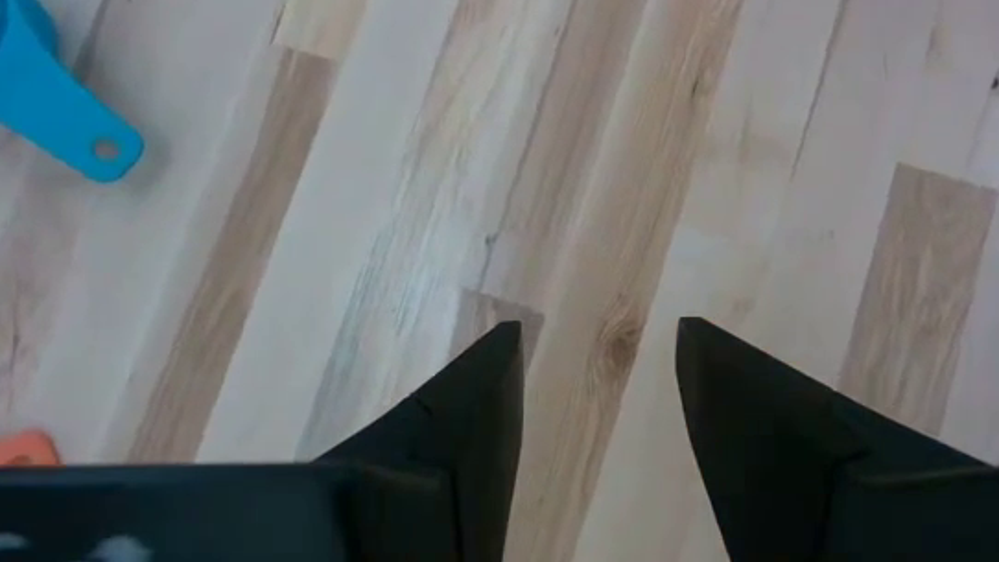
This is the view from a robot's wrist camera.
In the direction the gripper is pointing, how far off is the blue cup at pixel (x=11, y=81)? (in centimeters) Something like 17.0 cm.
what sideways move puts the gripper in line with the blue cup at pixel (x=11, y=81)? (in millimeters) From here, 244 mm to the left.
